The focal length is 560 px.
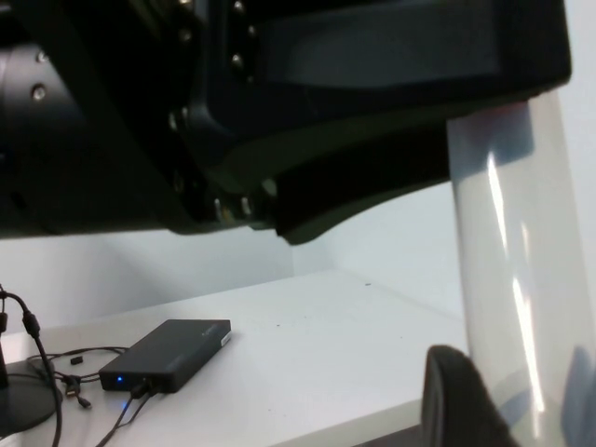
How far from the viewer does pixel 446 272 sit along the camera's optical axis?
97.1 cm

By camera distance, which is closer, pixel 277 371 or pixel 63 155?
pixel 63 155

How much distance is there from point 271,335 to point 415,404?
331mm

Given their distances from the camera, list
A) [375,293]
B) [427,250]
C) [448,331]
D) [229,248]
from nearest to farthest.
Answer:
[448,331] < [427,250] < [375,293] < [229,248]

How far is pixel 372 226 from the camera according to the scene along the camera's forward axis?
1171 mm

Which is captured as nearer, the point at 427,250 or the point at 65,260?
the point at 427,250

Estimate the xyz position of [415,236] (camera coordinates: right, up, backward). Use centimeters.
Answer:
(23.0, -0.9, -103.4)

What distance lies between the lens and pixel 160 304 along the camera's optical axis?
126.8cm

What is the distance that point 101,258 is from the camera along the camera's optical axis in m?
1.295

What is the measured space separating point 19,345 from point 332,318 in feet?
1.988

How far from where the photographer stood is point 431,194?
955mm

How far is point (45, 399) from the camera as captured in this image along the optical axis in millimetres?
839

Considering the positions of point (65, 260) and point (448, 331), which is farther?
point (65, 260)

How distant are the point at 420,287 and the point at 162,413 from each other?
0.528m

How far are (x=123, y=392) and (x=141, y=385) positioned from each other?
0.138ft

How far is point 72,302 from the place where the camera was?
128.3 centimetres

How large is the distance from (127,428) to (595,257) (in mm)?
612

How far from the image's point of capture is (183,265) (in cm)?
137.2

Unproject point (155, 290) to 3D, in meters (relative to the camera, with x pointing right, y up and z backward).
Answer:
(-0.325, -0.142, -1.351)

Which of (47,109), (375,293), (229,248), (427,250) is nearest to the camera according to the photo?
(47,109)

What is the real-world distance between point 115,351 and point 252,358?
27.9cm

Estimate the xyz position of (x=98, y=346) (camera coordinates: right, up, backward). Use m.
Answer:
(-0.360, -0.218, -1.062)

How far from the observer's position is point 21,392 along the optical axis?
874 mm
